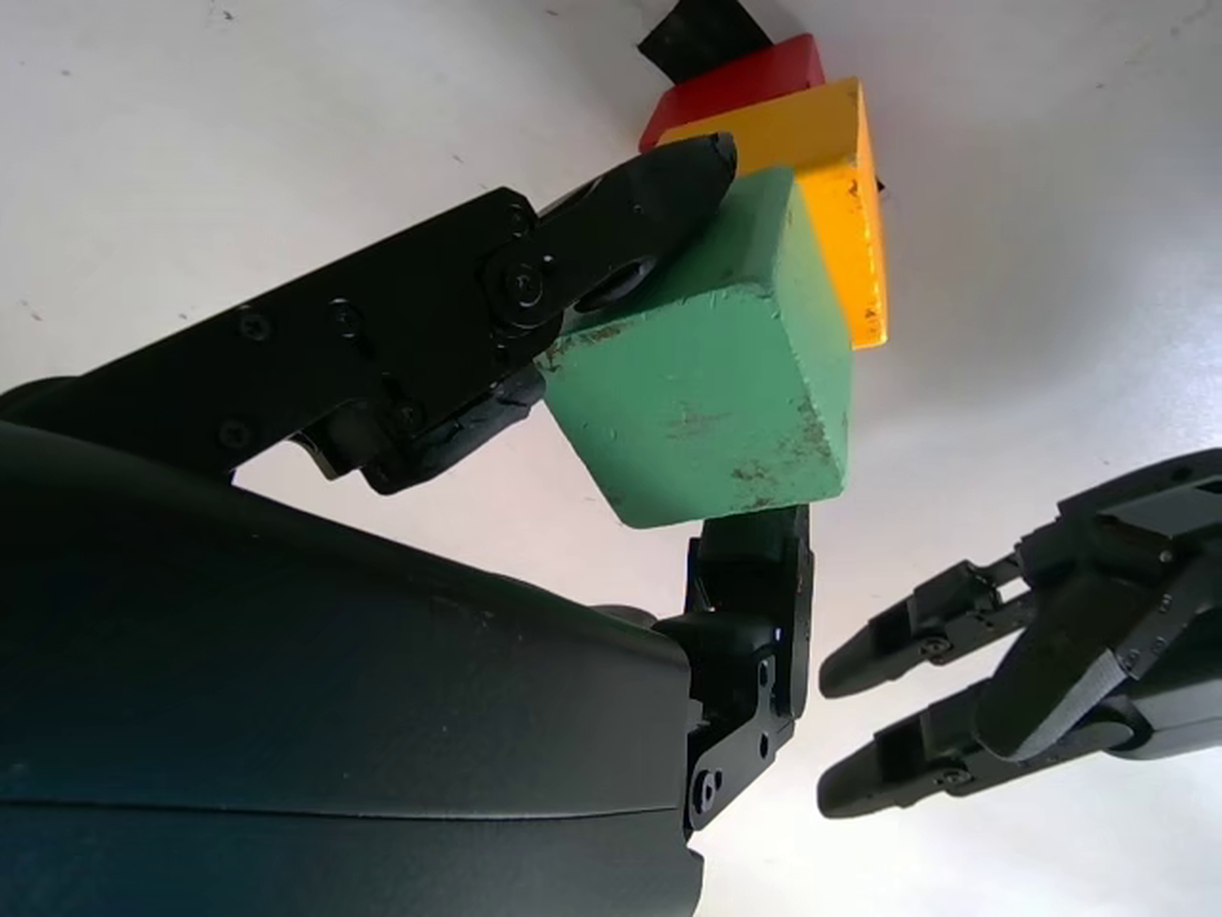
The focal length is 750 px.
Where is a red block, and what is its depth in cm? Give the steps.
Location: (787, 67)
Endpoints: (649, 120), (817, 57)
Size in pixels = √((817 - 649)² + (120 - 57)²) = 179 px
Real size ≈ 5.0 cm
Depth = focal length × real size / size in pixels = 750 × 5.0 / 179 = 20.9 cm
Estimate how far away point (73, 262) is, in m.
0.357
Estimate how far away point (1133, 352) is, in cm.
26.6
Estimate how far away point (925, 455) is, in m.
0.319
